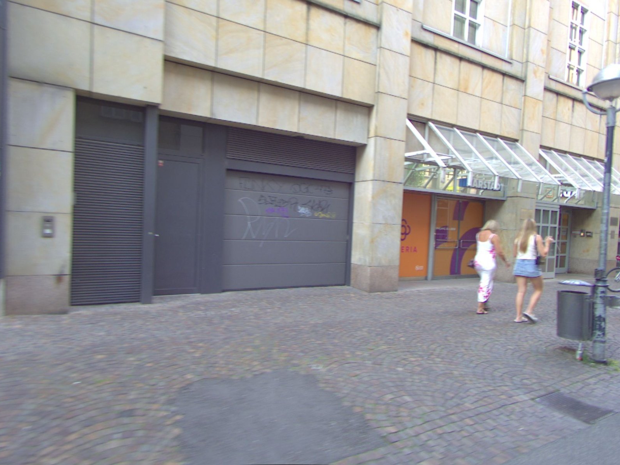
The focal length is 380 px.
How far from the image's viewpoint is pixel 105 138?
5807 millimetres

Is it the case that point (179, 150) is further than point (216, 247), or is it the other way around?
point (216, 247)

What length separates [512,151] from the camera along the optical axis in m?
11.1

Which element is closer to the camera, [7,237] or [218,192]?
[7,237]

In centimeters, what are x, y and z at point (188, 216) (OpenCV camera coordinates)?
(-223, -28, 687)

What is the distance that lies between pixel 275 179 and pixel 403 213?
401 centimetres

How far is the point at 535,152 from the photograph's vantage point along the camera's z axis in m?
11.9

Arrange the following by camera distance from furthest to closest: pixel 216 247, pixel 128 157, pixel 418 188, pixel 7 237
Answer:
1. pixel 418 188
2. pixel 216 247
3. pixel 128 157
4. pixel 7 237

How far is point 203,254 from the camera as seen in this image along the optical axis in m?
7.05

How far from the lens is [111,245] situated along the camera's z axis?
5888mm

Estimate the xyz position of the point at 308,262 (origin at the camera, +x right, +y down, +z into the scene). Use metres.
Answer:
(-0.03, 0.64, 8.43)

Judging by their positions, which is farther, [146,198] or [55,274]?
[146,198]

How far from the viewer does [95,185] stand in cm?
574

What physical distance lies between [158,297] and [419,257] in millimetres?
6994

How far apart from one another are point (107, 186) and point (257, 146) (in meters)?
2.85

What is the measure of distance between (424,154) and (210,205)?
5.30m

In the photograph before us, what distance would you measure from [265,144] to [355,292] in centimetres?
345

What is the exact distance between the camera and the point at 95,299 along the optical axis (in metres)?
5.79

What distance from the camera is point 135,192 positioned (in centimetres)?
605

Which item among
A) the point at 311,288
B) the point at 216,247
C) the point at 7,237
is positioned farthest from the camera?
the point at 311,288

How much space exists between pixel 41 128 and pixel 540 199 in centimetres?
1308

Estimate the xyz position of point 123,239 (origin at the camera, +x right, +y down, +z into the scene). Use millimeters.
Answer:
(-3008, 102, 5986)

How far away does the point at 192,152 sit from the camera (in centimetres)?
683
